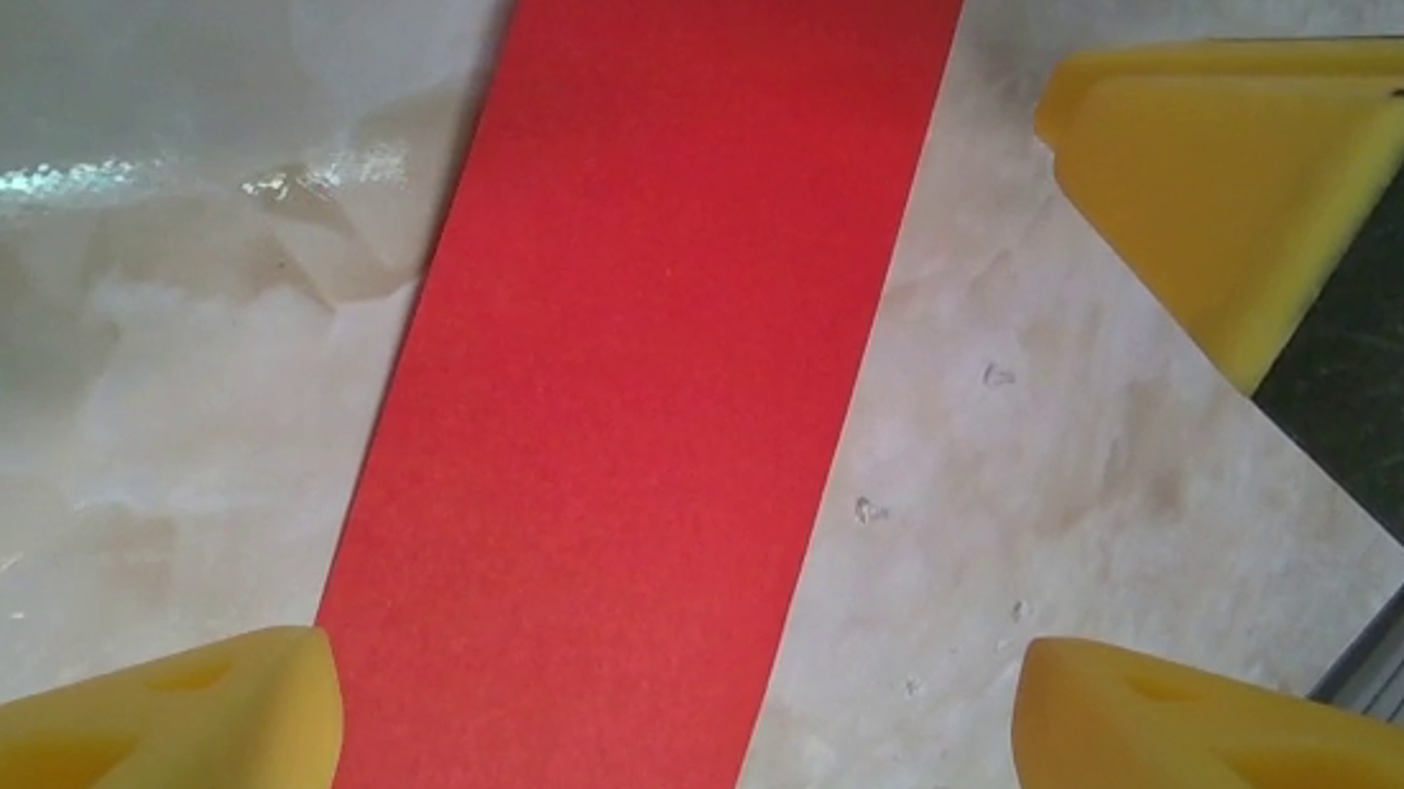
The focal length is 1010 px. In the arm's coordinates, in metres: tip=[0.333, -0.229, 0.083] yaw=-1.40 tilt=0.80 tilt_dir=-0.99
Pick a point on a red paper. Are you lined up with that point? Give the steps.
Red paper: at (560, 593)
Going straight down, the gripper lands at: (351, 496)
Error right in the picture ≈ 0.036 m
Error up in the picture ≈ -0.026 m
Picture right, in the arm's axes = (cos(yaw), sin(yaw)) = (cos(-1.40), sin(-1.40)) = (0.170, -0.985)
Picture up, in the arm's axes = (-sin(yaw), cos(yaw)) = (0.985, 0.170)
Move = error right × picture right + error up × picture up = 0.036 × (0.170, -0.985) + (-0.026) × (0.985, 0.170) = (-0.019, -0.040) m
Target = tip + move = (0.333, -0.229) + (-0.019, -0.040) = (0.314, -0.269) m
Length of the move = √((-0.019)² + (-0.040)²) = 0.044 m
Lined up (within 0.02 m)? 0.044 ≥ 0.02, so no
